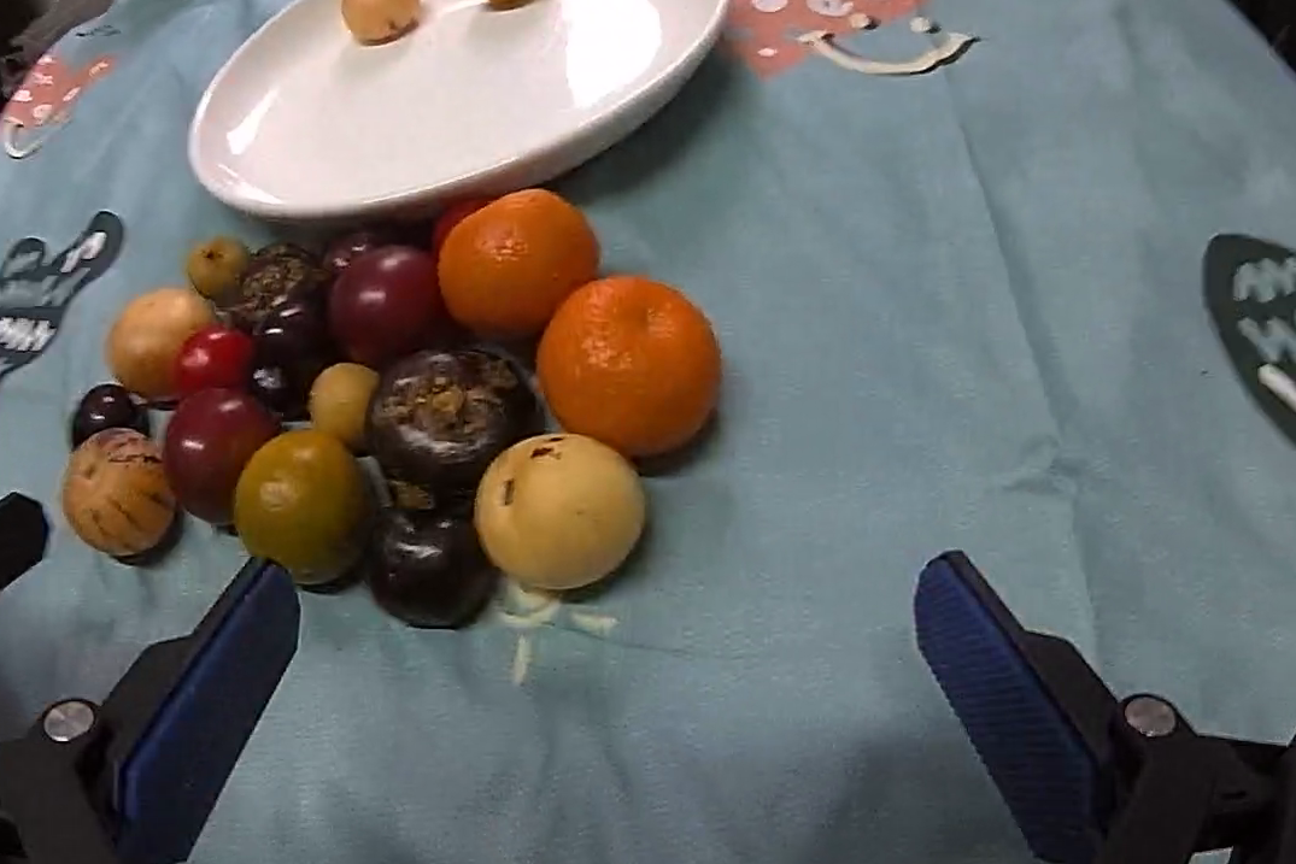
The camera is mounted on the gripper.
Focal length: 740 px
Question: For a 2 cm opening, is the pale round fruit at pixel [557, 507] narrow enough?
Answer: no

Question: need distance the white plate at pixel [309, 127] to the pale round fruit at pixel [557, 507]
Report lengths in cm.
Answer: ~25.6 cm

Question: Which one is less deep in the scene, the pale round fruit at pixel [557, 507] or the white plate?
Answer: the pale round fruit

